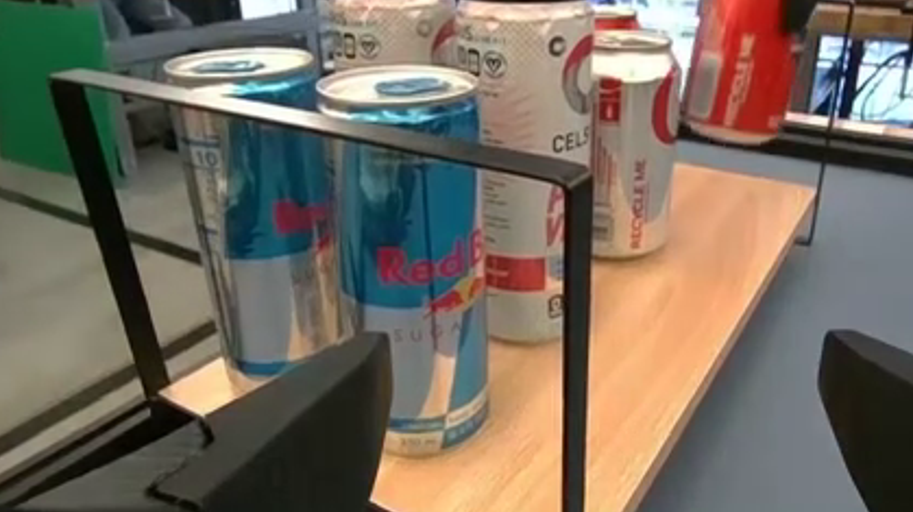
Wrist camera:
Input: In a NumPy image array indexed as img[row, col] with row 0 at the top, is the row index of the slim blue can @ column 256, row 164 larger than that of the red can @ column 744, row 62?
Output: yes
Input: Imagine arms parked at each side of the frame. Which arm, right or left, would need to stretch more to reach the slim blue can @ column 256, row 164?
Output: right
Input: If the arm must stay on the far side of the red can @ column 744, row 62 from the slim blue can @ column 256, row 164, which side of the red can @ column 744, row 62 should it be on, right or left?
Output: right
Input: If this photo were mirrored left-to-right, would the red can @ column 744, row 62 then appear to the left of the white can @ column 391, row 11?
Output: yes
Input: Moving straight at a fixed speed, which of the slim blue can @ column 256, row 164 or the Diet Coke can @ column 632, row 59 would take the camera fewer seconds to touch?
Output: the slim blue can
